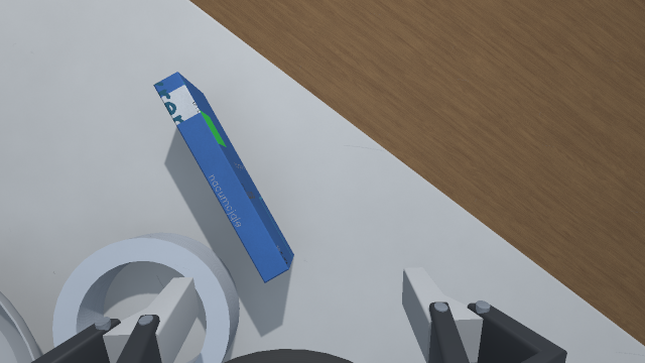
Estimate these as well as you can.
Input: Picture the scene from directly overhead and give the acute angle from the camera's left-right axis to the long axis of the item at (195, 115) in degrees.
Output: 60°
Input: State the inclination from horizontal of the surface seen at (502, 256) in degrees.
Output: 0°
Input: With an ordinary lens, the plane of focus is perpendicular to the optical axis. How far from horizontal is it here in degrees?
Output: 2°
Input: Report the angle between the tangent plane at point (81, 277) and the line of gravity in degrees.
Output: 90°
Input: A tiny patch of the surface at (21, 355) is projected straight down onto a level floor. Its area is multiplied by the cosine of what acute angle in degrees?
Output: 22°
